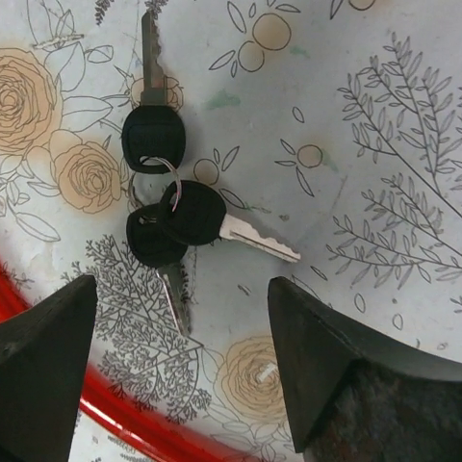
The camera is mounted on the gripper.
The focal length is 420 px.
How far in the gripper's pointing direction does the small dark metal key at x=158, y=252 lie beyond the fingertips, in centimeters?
Approx. 1.3 centimeters.
